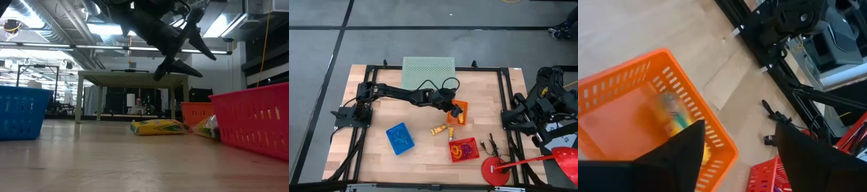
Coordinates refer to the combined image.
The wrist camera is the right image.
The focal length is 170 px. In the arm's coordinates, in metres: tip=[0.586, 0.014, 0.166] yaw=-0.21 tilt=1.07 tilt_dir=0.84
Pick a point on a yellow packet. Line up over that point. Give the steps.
Yellow packet: pixel (674, 114)
Spot straight below the gripper: (642, 161)
Offset right in the picture ≈ 0.014 m
Offset up in the picture ≈ 0.056 m
Picture right, in the arm's axes = (cos(yaw), sin(yaw)) = (cos(-0.21), sin(-0.21)) = (0.978, -0.208)
Picture up, in the arm's axes = (-sin(yaw), cos(yaw)) = (0.208, 0.978)
Move = offset right × picture right + offset up × picture up = 0.014 × (0.978, -0.208) + 0.056 × (0.208, 0.978) = (0.025, 0.052) m
New position = tip + move = (0.586, 0.014) + (0.025, 0.052) = (0.611, 0.066) m
Length of the move = √(0.025² + 0.052²) = 0.058 m
Lined up before the move (within 0.02 m)? 0.058 ≥ 0.02, so no
